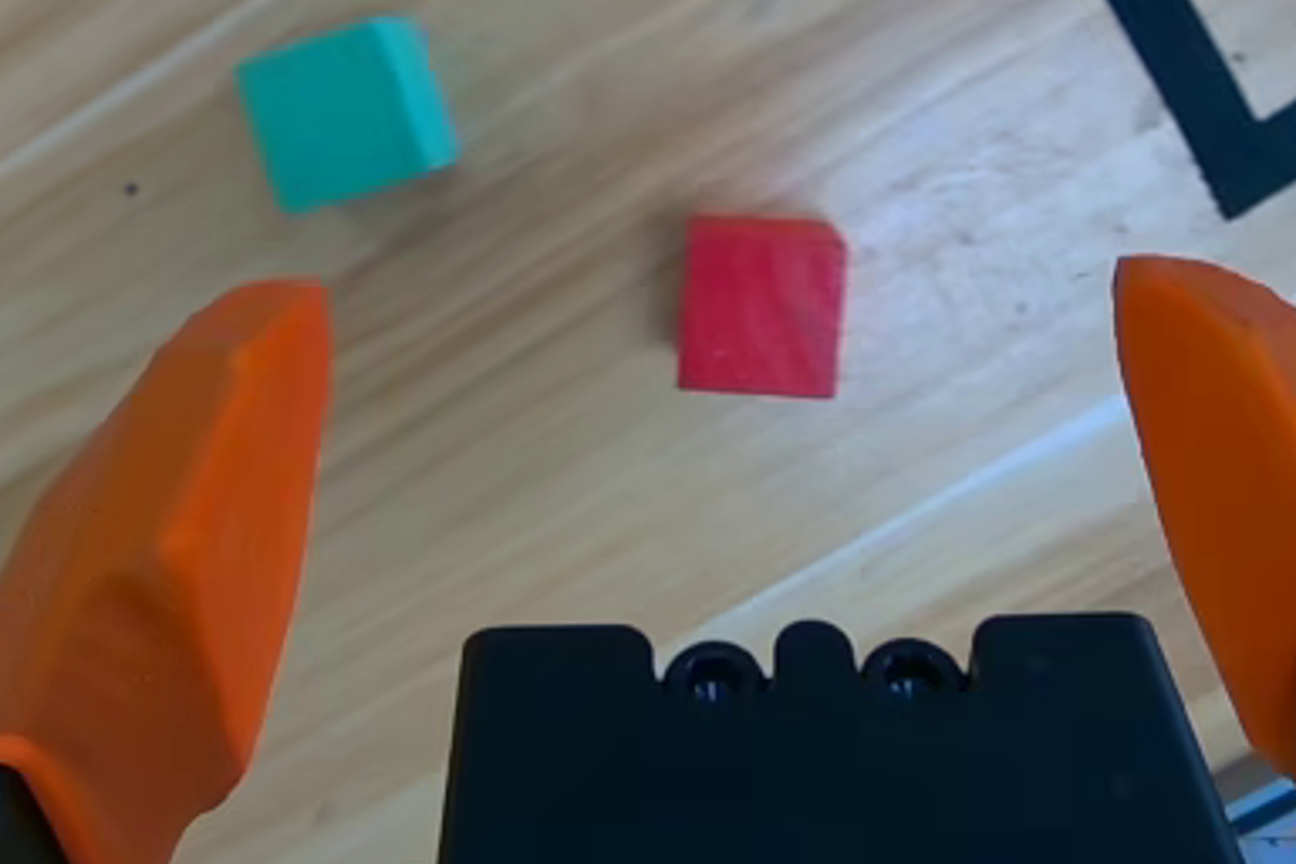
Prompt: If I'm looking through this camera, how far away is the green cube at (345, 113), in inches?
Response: 12.8 in.

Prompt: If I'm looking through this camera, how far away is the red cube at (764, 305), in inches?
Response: 13.0 in.

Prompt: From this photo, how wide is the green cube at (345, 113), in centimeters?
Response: 5.0 cm.

